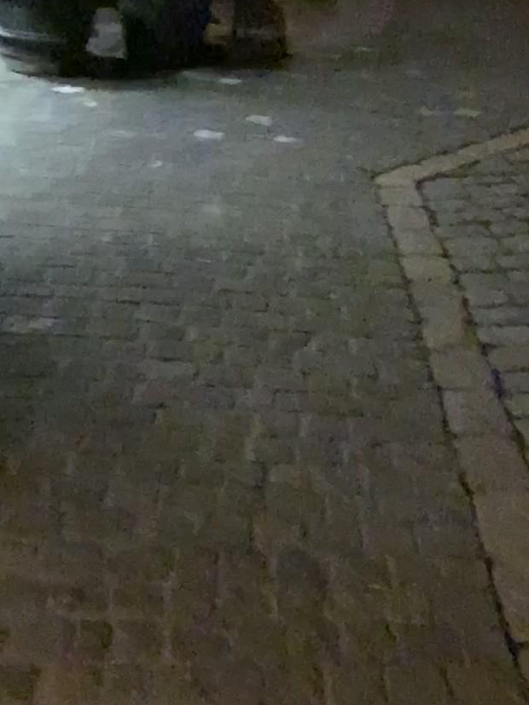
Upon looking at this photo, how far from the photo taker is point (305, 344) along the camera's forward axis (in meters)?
3.23

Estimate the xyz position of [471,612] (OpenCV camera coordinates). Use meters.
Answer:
(0.35, 0.44, 2.28)

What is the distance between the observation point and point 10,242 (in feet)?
12.3

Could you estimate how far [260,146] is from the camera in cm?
481

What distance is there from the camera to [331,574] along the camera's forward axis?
236 cm

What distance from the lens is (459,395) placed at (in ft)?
9.95

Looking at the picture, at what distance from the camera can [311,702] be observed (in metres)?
2.05

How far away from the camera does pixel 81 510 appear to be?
2503 millimetres

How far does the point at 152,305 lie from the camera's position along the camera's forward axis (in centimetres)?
339

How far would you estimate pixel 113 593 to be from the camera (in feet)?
7.46

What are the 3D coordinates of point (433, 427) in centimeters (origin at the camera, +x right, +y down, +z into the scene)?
(36, 16, 288)
